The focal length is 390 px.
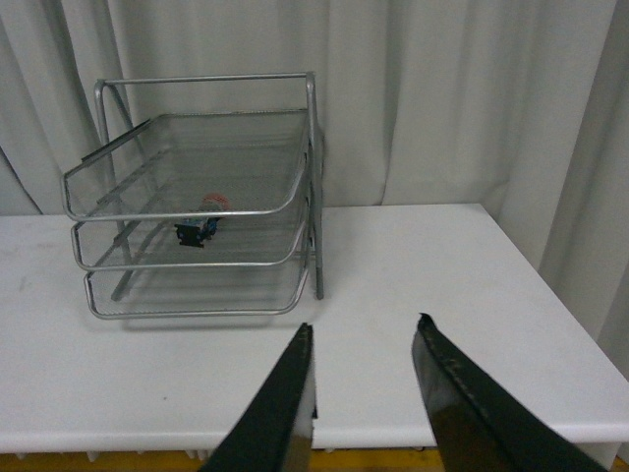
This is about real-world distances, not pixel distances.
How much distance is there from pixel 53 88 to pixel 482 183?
0.76 m

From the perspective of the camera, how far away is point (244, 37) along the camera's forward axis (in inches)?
22.60

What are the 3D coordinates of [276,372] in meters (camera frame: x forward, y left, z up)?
(0.080, 0.008, -0.027)

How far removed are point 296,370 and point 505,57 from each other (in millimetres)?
691

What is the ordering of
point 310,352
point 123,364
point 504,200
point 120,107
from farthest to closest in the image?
point 504,200 → point 120,107 → point 123,364 → point 310,352

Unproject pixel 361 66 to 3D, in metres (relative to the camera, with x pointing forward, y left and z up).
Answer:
(0.619, -0.073, 0.277)

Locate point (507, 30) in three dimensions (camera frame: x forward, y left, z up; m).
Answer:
(0.591, -0.294, 0.320)

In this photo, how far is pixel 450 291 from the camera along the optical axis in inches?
21.58

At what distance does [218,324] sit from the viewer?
1.634ft

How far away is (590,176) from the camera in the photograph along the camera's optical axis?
72.0 centimetres

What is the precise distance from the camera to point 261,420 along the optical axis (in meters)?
0.07

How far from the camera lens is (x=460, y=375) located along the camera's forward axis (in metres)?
0.08

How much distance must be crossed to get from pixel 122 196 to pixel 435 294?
443mm

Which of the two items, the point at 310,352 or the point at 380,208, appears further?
the point at 380,208

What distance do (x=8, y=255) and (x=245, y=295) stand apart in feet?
1.42

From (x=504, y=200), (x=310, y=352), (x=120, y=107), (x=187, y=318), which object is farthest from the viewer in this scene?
(x=504, y=200)

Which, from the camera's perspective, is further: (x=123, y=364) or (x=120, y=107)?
(x=120, y=107)

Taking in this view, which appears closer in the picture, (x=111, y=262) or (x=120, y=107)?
(x=111, y=262)

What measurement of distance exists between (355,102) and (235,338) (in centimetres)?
42.3

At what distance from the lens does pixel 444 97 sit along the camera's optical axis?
0.65m

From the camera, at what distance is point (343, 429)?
36.9 cm

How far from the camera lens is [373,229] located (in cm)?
69.1

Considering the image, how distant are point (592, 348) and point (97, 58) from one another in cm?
78.6
